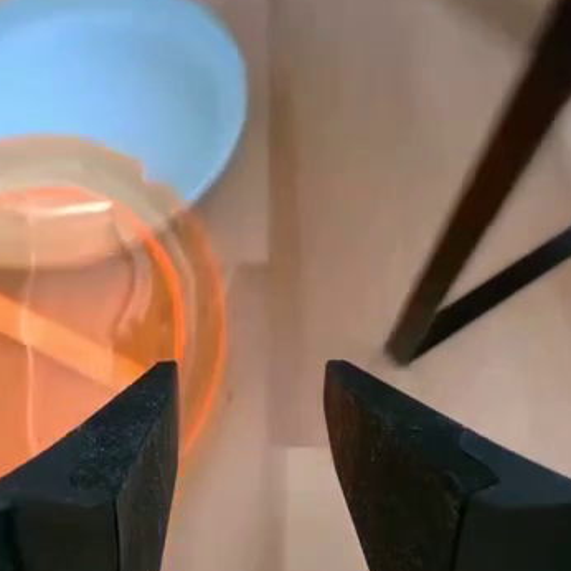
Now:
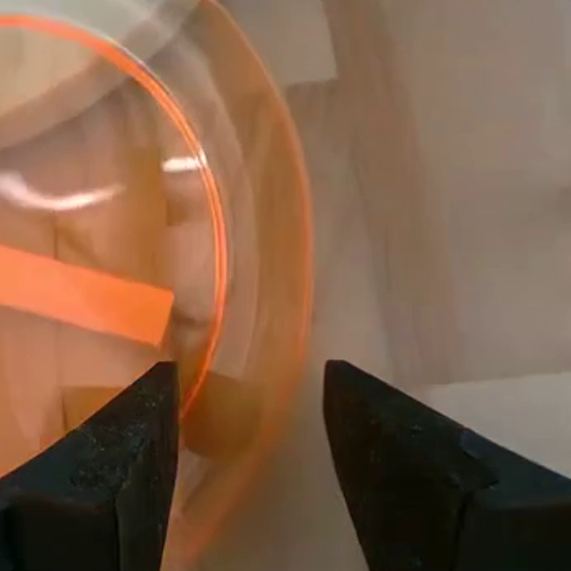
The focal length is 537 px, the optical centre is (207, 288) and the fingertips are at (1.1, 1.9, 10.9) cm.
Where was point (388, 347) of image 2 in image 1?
[268, 420]
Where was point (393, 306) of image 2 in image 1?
[273, 397]
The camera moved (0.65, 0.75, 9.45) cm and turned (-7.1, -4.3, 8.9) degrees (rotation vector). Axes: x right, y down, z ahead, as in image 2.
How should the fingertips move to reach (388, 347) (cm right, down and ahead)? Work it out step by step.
Match in image 1: (268, 420)
Lens distortion: small
With the camera's turn undone = (268, 420) rotated by (7.1, 4.3, -8.9) degrees = (322, 339)
Shift in x = 322 - 388 = -66 px
Pixels from centre = 322 - 207 = 115 px
Depth = (focal length · move right - pixels from centre · move ahead) / shift = (537 · 0.65 - 115 · 9.45) / (-66) = (349.05 - 1086.75) / (-66) = -737.7 / (-66) = 11.2 cm
Right of the camera = (x - centre x) · depth / focal length = (388 - 207) · 11.2 / 537 = 3.8 cm
Down from the camera = (y - centre y) · depth / focal length = (347 - 288) · 11.2 / 537 = 1.2 cm
From the fingertips = (right, down, depth) - fingertips = (3.8, 1.2, 11.2) - (1.1, 1.9, 10.9) = (2.7, -0.7, 0.3) cm
Between the fingers? maybe
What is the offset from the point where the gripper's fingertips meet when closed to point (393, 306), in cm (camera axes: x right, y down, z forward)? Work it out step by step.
Match in image 1: (273, 397)
Lens distortion: small
With the camera's turn undone = (273, 397) rotated by (7.1, 4.3, -8.9) degrees = (324, 316)
Shift in x = 324 - 393 = -69 px
Pixels from centre = 324 - 207 = 117 px
Depth = (focal length · move right - pixels from centre · move ahead) / shift = (537 · 0.65 - 117 · 9.45) / (-69) = (349.05 - 1105.65) / (-69) = -756.6 / (-69) = 11.0 cm
Right of the camera = (x - centre x) · depth / focal length = (393 - 207) · 11.0 / 537 = 3.8 cm
Down from the camera = (y - centre y) · depth / focal length = (306 - 288) · 11.0 / 537 = 0.4 cm
From the fingertips = (right, down, depth) - fingertips = (3.8, 0.4, 11.0) - (1.1, 1.9, 10.9) = (2.7, -1.5, 0.1) cm
Between the fingers? maybe
